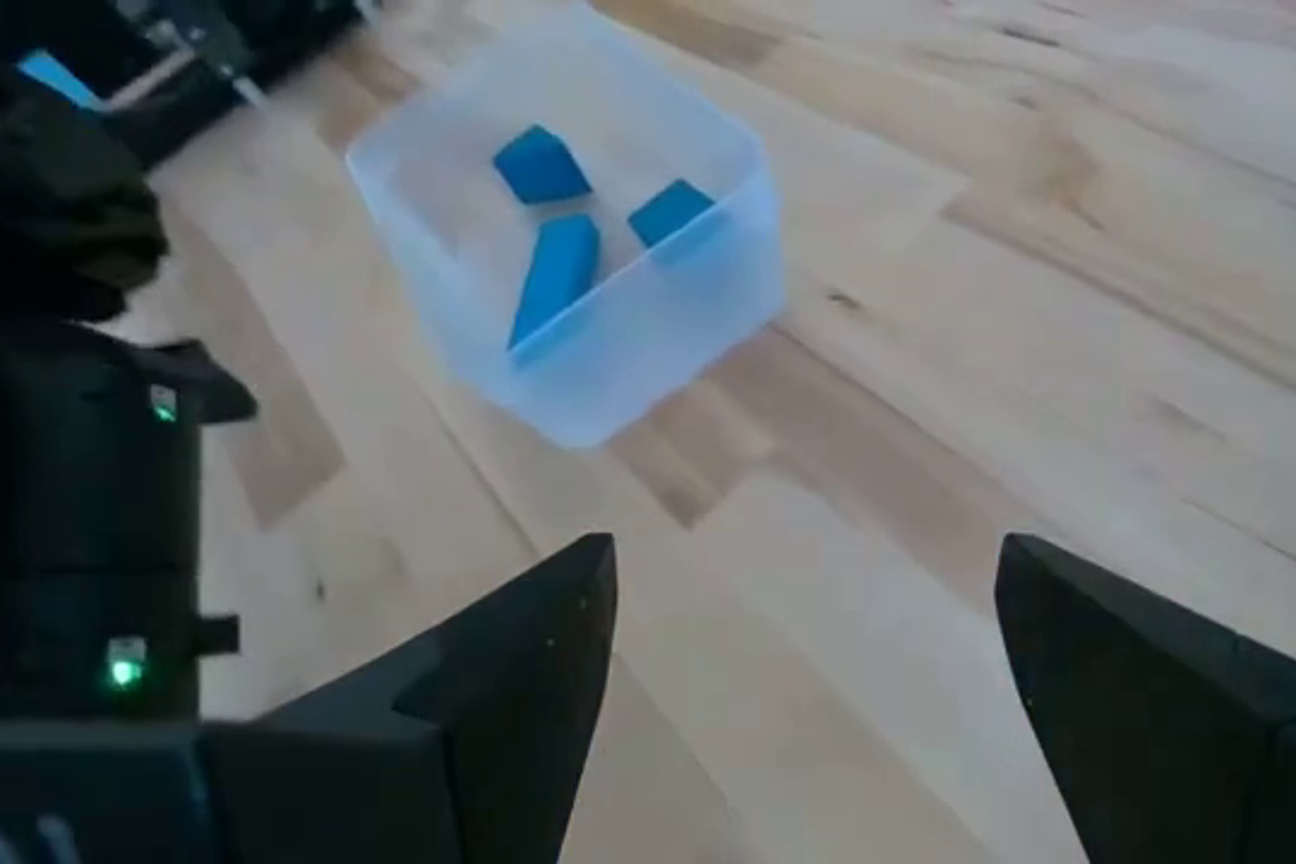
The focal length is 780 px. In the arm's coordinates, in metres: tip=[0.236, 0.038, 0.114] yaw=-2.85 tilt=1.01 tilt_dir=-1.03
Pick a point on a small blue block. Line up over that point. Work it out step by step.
Small blue block: pixel (538, 166)
Spot straight below the gripper: (942, 758)
Error right in the picture ≈ -0.145 m
Error up in the picture ≈ 0.267 m
Picture right, in the arm's axes = (cos(yaw), sin(yaw)) = (cos(-2.85), sin(-2.85)) = (-0.958, -0.287)
Picture up, in the arm's axes = (-sin(yaw), cos(yaw)) = (0.287, -0.958)
Move = error right × picture right + error up × picture up = -0.145 × (-0.958, -0.287) + 0.267 × (0.287, -0.958) = (0.216, -0.214) m
Target = tip + move = (0.236, 0.038) + (0.216, -0.214) = (0.452, -0.176) m
Length of the move = √(0.216² + (-0.214)²) = 0.304 m
Lined up before the move (within 0.02 m)? 0.304 ≥ 0.02, so no
